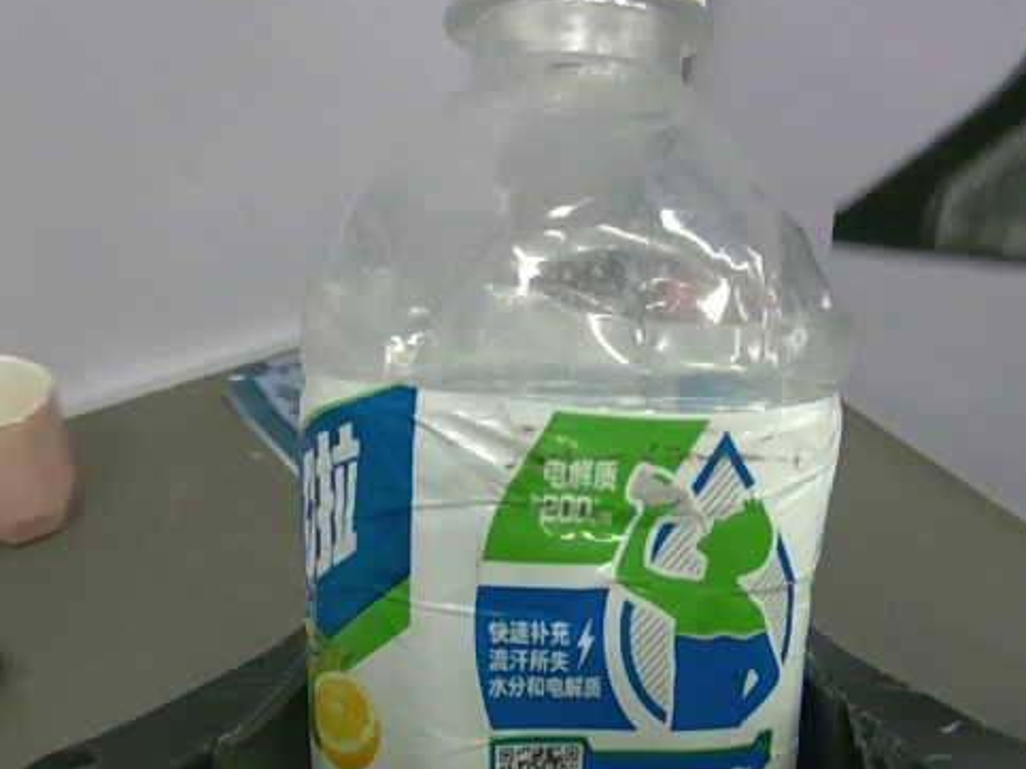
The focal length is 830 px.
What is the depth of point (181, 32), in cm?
60.5
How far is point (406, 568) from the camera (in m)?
0.079
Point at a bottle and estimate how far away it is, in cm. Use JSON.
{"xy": [578, 345], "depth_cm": 7.9}
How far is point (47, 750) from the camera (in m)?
0.478
